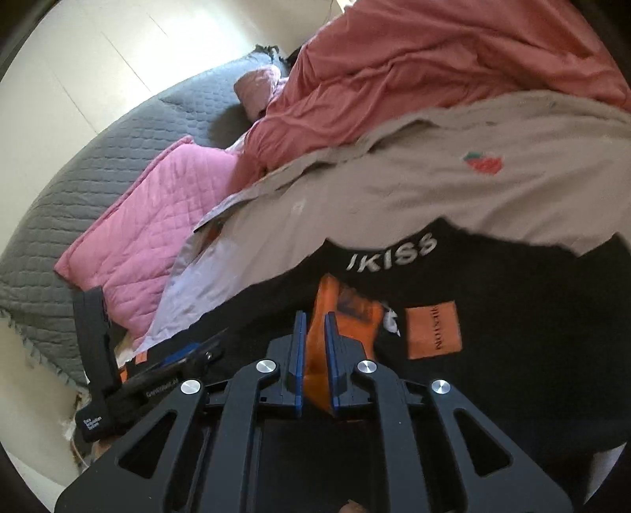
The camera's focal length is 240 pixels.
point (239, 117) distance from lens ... 100.1cm.
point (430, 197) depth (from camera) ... 26.2cm.
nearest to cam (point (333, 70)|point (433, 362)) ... Point (433, 362).
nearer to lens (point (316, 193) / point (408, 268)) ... Point (408, 268).
